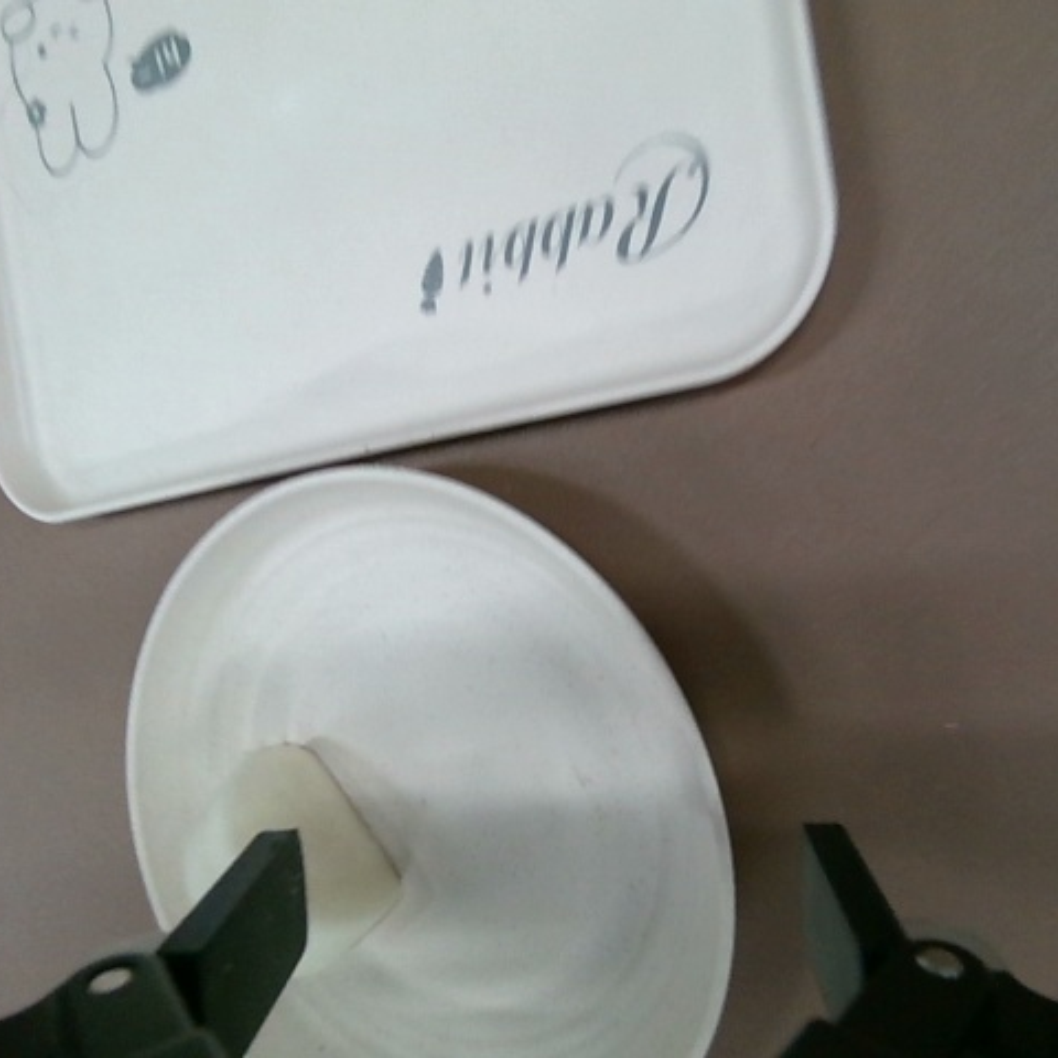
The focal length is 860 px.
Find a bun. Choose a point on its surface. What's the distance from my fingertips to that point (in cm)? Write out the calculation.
Where the fingertips would meet: pixel (553, 843), depth ≈ 16.4 cm
Bun: pixel (320, 851), depth ≈ 24.0 cm
Ahead = object depth - fingertip depth = 24.0 - 16.4 = 7.6 cm
Right of the fingertips ≈ -7.1 cm
Down from the fingertips ≈ 3.1 cm
Distance = sqrt(ahead^2 + right^2 + down^2) = sqrt(7.6^2 + (-7.1)^2 + 3.1^2) = 10.9 cm
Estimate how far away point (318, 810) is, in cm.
24.8
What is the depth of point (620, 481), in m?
0.220
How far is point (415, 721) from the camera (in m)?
0.244
